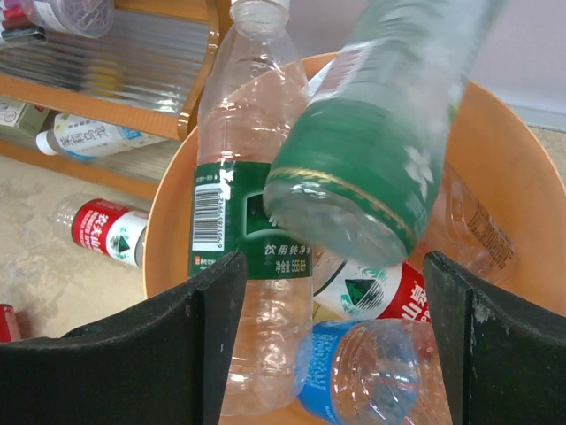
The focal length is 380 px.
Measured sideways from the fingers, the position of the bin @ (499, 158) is 98 mm to the right.
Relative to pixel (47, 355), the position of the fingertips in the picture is higher.
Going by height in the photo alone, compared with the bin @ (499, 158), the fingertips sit lower.
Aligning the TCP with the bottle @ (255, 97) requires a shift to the left.
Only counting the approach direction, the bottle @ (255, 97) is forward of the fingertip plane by 83 mm.
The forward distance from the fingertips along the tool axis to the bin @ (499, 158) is 89 mm.
